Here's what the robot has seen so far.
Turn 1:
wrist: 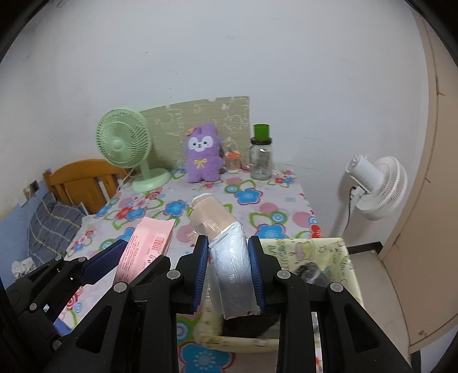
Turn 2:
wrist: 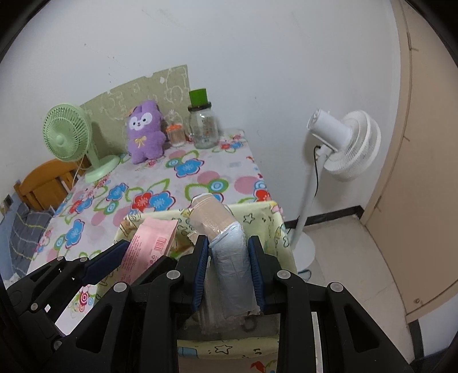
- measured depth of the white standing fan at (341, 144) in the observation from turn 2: 0.496 m.
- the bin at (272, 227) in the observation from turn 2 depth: 0.186 m.
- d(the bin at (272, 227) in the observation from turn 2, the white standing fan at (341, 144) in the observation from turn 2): 0.509 m.
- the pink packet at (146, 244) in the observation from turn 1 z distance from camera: 0.132 m.
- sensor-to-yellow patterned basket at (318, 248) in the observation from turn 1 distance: 0.240 m.
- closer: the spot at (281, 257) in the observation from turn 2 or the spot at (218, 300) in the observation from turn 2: The spot at (218, 300) in the observation from turn 2.
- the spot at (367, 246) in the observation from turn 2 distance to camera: 0.894 m.
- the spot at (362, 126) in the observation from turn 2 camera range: 0.412 m.
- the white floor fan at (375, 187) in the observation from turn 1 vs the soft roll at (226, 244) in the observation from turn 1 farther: The white floor fan.
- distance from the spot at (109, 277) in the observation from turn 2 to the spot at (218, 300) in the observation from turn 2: 0.129 m.
